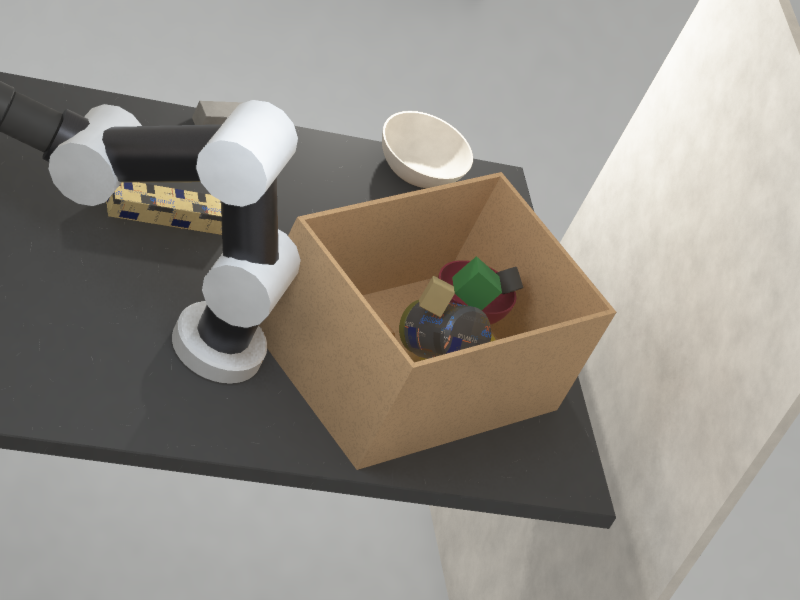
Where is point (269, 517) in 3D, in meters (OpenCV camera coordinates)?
(-0.234, 0.390, 4.950)

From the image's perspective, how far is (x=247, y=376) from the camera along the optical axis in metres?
3.983

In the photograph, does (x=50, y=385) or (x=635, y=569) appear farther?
(x=635, y=569)

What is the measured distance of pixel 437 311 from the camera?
399.2 centimetres

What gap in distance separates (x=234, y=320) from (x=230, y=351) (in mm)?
82

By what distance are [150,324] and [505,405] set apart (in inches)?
21.16

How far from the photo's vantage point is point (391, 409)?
12.694ft

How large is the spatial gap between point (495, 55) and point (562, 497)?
2296mm

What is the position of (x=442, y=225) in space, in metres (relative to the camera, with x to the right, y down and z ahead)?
(0.065, -0.113, 4.197)

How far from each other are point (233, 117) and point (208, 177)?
3.58 inches

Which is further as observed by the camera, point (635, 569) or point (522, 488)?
point (635, 569)

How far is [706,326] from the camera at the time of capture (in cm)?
421.8

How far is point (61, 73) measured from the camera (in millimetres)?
5598

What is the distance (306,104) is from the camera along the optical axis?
5.827 meters

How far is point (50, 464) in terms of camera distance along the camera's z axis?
4.842m

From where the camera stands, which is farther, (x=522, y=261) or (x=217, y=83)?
(x=217, y=83)

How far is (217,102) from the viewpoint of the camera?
4.354 meters
